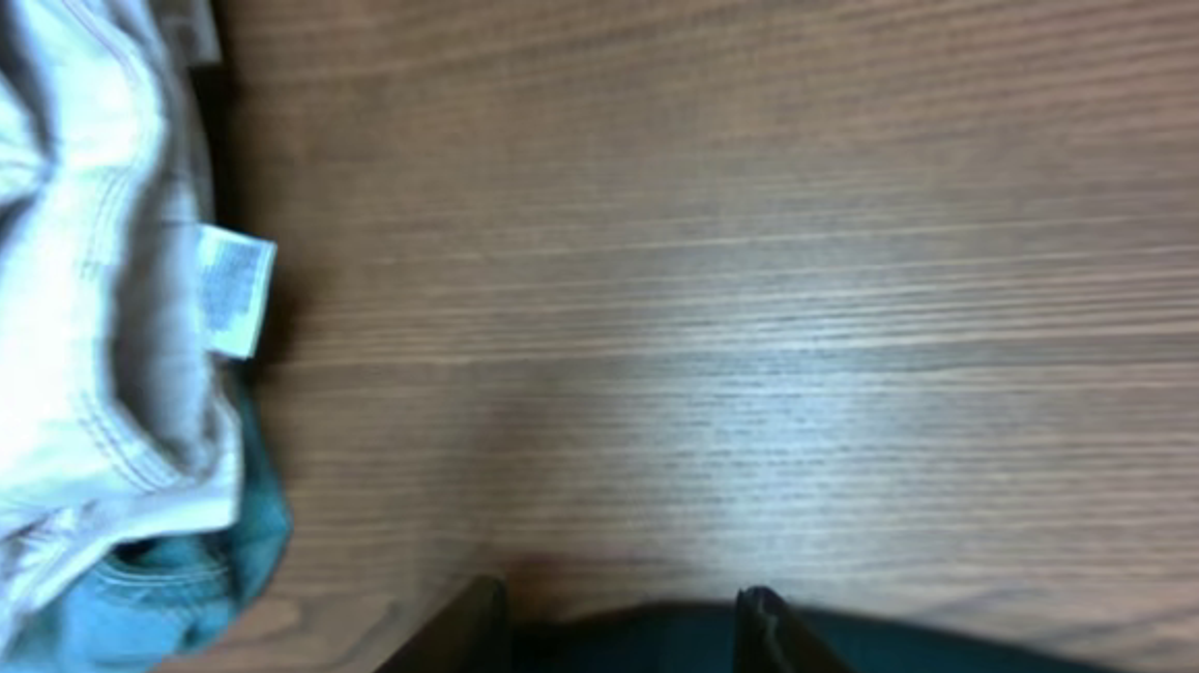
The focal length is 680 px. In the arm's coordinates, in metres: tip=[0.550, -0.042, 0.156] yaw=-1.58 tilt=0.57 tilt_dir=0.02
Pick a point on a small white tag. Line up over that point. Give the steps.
Small white tag: at (237, 257)
Going straight down, the gripper lands at: (631, 514)
Gap right in the picture ≈ -0.122 m
Gap up in the picture ≈ 0.081 m
Picture right, in the arm's axes = (cos(yaw), sin(yaw)) = (cos(-1.58), sin(-1.58)) = (-0.009, -1.000)
Picture up, in the arm's axes = (-sin(yaw), cos(yaw)) = (1.000, -0.009)
Move = gap right × picture right + gap up × picture up = -0.122 × (-0.009, -1.000) + 0.081 × (1.000, -0.009) = (0.082, 0.121) m
Goal = tip + move = (0.550, -0.042) + (0.082, 0.121) = (0.632, 0.079) m
Distance to move = √(0.082² + 0.121²) = 0.146 m
Lined up already (within 0.02 m)? 0.146 ≥ 0.02, so no
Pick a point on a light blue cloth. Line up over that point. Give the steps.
Light blue cloth: at (158, 599)
Going straight down, the gripper lands at: (631, 514)
Gap right in the picture ≈ -0.143 m
Gap up in the picture ≈ -0.023 m
Picture right, in the arm's axes = (cos(yaw), sin(yaw)) = (cos(-1.58), sin(-1.58)) = (-0.009, -1.000)
Picture up, in the arm's axes = (-sin(yaw), cos(yaw)) = (1.000, -0.009)
Move = gap right × picture right + gap up × picture up = -0.143 × (-0.009, -1.000) + (-0.023) × (1.000, -0.009) = (-0.022, 0.143) m
Goal = tip + move = (0.550, -0.042) + (-0.022, 0.143) = (0.528, 0.101) m
Distance to move = √((-0.022)² + 0.143²) = 0.145 m
Lined up already (within 0.02 m)? 0.145 ≥ 0.02, so no
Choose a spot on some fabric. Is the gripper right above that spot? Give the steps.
Fabric: at (102, 444)
Going straight down, the gripper lands at: (631, 514)
Gap right in the picture ≈ -0.132 m
Gap up in the picture ≈ 0.023 m
Picture right, in the arm's axes = (cos(yaw), sin(yaw)) = (cos(-1.58), sin(-1.58)) = (-0.009, -1.000)
Picture up, in the arm's axes = (-sin(yaw), cos(yaw)) = (1.000, -0.009)
Move = gap right × picture right + gap up × picture up = -0.132 × (-0.009, -1.000) + 0.023 × (1.000, -0.009) = (0.024, 0.132) m
Goal = tip + move = (0.550, -0.042) + (0.024, 0.132) = (0.574, 0.090) m
Distance to move = √(0.024² + 0.132²) = 0.134 m
Lined up (within 0.02 m)? 0.134 ≥ 0.02, so no
